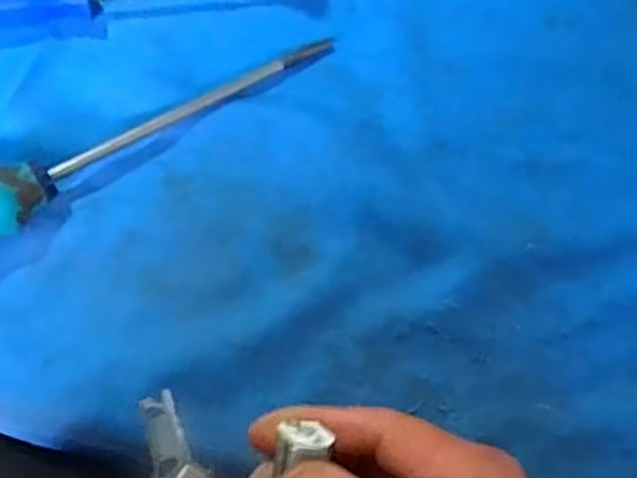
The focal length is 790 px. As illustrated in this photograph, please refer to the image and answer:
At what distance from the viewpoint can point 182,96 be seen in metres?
0.38

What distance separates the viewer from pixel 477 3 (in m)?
0.42

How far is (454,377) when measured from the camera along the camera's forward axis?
36.1 cm

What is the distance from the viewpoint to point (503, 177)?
393 millimetres

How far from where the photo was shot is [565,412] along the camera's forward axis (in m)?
0.36

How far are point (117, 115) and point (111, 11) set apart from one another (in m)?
0.05

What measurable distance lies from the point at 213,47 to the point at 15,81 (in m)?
0.09

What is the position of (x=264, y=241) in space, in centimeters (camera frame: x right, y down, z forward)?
(-2.5, 0.3, 36.6)

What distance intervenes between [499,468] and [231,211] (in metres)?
0.17

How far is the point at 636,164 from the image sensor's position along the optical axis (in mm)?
406

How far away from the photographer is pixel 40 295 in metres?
0.35

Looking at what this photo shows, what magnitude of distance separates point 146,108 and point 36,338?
0.382 ft

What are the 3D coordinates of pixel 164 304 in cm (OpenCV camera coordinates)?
(-6.9, 3.0, 35.1)

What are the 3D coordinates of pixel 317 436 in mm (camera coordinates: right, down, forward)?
(0, 66, 256)

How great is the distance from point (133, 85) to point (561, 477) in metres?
0.27

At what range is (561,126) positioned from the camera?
0.41 m

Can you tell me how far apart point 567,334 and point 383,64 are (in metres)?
0.16

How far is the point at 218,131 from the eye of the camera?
37.6 cm
